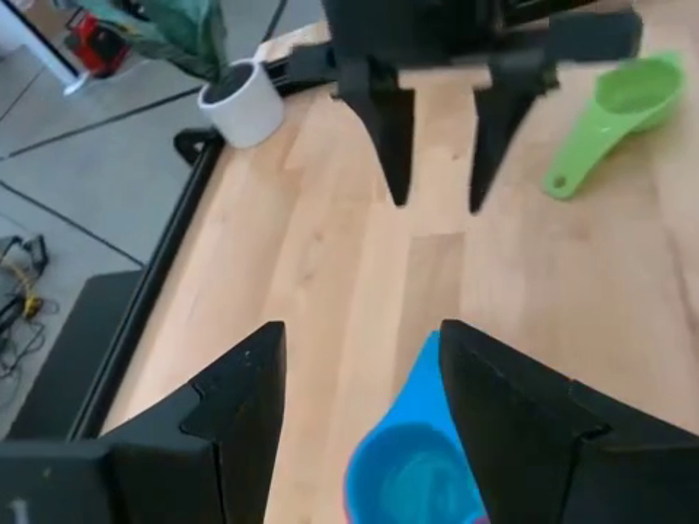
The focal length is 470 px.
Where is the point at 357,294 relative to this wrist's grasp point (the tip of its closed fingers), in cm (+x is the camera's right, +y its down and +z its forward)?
(0.3, 0.9, 31.3)

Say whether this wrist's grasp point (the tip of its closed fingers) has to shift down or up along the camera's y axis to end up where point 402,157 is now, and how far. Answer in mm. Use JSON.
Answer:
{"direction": "up", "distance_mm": 84}

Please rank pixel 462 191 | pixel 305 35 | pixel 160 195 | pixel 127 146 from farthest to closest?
pixel 127 146 → pixel 160 195 → pixel 305 35 → pixel 462 191

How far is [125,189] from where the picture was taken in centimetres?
262.9

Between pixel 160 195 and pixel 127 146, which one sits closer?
pixel 160 195

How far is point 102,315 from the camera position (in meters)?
1.971

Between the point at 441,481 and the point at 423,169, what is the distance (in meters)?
0.300

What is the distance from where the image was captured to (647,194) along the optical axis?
0.365 m

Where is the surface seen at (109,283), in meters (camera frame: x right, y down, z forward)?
(-1.100, 0.097, 2.094)

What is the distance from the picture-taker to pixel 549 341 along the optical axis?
1.087 ft

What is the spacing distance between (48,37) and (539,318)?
507.1 centimetres

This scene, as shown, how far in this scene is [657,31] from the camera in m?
0.456

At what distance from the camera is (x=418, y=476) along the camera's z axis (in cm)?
28.5

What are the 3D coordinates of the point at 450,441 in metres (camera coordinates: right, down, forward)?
(0.056, 0.099, 0.263)

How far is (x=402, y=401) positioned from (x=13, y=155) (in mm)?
4681

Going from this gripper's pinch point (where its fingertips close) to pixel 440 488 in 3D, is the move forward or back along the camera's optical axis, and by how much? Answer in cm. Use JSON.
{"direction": "forward", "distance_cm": 16.7}

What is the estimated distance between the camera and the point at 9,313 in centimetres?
232.5

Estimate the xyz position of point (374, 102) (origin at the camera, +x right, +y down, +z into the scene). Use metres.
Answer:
(0.014, -0.089, 0.265)

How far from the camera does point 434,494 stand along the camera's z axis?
27.6 centimetres

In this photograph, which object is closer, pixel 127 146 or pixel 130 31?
pixel 130 31

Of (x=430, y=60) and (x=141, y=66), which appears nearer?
(x=430, y=60)

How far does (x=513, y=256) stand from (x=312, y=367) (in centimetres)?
18.6

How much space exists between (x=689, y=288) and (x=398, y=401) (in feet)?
0.664

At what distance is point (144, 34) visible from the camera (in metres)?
0.526

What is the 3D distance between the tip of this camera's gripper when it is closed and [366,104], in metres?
0.191

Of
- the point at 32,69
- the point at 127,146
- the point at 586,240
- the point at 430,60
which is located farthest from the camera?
the point at 32,69

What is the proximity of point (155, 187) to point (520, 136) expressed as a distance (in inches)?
95.10
